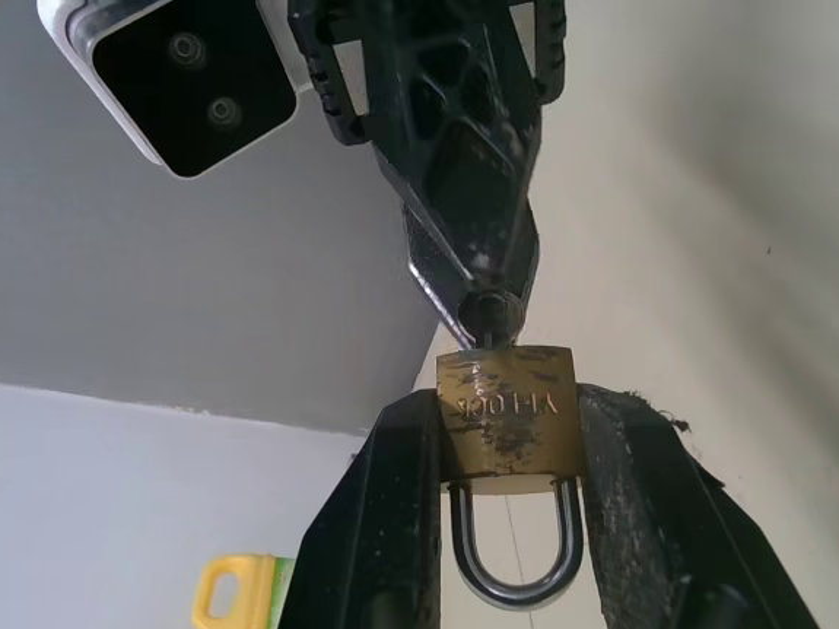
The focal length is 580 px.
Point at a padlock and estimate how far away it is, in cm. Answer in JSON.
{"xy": [508, 400], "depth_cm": 9.4}
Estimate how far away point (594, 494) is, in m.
0.087
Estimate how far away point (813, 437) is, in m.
0.184
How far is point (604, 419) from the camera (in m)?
0.083
